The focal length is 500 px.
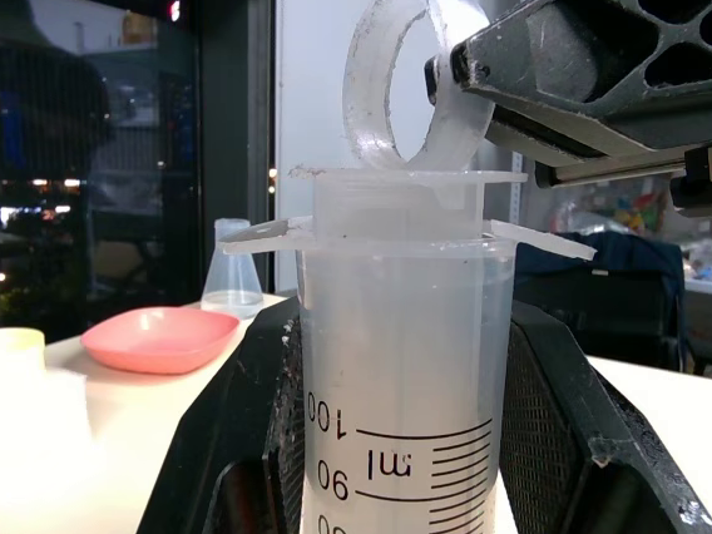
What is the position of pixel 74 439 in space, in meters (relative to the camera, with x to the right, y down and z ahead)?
(-0.217, 0.133, 0.373)

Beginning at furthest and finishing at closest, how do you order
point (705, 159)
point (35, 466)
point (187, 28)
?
1. point (187, 28)
2. point (35, 466)
3. point (705, 159)

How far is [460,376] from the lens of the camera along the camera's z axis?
0.241ft

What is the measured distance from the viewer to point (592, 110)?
0.070 m

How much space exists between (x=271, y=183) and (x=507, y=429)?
104.4 cm

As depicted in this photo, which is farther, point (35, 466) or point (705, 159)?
point (35, 466)

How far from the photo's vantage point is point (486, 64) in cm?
6.6

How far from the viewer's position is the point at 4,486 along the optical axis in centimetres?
33.0

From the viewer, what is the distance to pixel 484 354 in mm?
75

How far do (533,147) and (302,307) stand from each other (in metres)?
0.048

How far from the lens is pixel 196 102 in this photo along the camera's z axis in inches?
42.05

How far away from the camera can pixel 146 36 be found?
0.967 meters

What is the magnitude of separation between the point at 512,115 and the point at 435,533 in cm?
6.7

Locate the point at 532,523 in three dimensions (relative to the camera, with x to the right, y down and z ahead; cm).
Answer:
(2.6, 3.8, 7.3)

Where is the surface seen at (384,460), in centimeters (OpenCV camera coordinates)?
(0.4, 2.9, 7.4)

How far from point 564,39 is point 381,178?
33 millimetres

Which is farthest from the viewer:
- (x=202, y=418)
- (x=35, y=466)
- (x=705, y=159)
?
(x=35, y=466)

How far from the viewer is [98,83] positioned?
0.924 metres

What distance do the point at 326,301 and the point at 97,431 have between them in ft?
1.381

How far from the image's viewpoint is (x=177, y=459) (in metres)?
0.062

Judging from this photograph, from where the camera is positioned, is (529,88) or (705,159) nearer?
(529,88)

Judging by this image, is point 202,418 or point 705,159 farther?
point 705,159
